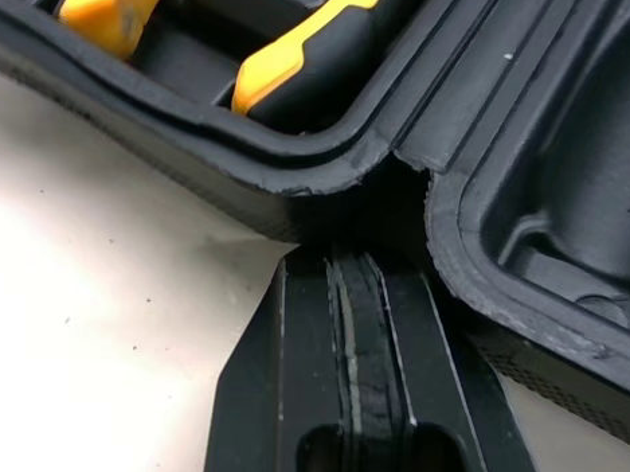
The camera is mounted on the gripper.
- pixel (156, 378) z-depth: 9 cm
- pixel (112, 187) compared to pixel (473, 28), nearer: Pixel (473, 28)
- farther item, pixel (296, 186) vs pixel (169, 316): Pixel (169, 316)
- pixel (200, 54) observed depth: 10 cm
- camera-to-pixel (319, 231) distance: 8 cm
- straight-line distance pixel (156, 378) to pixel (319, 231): 4 cm
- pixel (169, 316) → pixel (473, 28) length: 7 cm
